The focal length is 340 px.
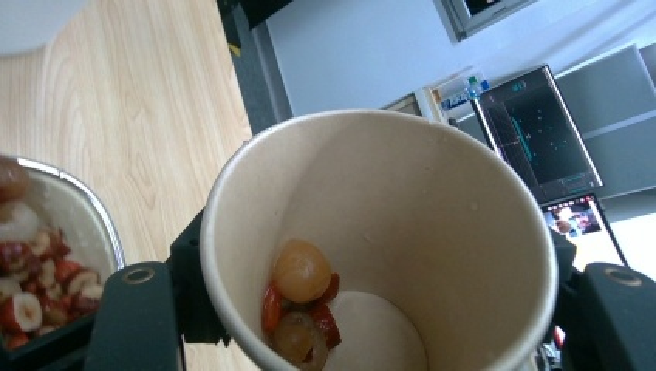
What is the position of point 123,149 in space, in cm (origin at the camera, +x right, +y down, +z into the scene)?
(-20.2, -3.7, 33.1)

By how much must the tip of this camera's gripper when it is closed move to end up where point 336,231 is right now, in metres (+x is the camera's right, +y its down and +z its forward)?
(-0.005, 0.009, 0.016)

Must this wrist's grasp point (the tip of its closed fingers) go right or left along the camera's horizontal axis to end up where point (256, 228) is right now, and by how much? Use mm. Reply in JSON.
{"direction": "left", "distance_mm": 28}

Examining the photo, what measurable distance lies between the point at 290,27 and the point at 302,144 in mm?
1842

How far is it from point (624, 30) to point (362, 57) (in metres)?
1.120

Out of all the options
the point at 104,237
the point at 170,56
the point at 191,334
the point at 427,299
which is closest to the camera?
the point at 191,334

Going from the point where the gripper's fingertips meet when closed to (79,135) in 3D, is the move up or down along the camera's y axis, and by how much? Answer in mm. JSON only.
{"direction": "up", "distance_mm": 54}

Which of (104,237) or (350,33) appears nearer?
(104,237)

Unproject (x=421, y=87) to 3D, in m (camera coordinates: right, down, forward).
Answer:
(0.400, -0.417, 1.408)

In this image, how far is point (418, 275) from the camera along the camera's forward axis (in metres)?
0.121

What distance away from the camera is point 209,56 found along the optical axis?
0.491m

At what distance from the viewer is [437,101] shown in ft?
4.757

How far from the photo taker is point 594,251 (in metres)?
1.409

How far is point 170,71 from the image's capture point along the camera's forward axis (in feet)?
1.372

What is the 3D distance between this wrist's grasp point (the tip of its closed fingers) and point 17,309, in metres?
0.134

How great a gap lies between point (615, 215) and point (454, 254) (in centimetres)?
242.3

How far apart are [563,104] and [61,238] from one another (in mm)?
1878

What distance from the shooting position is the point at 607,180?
5.664 feet

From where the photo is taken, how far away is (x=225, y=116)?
477mm

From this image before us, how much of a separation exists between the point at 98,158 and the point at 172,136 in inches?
3.61

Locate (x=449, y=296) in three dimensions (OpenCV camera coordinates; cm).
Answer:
(3.8, 3.4, 10.2)

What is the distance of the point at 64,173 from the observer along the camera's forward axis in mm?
163

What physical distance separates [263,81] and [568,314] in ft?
5.957

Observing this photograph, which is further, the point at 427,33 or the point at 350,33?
the point at 350,33

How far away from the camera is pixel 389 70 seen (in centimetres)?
147.4

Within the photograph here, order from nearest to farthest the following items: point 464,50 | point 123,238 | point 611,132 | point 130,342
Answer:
point 130,342, point 123,238, point 464,50, point 611,132

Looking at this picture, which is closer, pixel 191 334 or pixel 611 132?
pixel 191 334
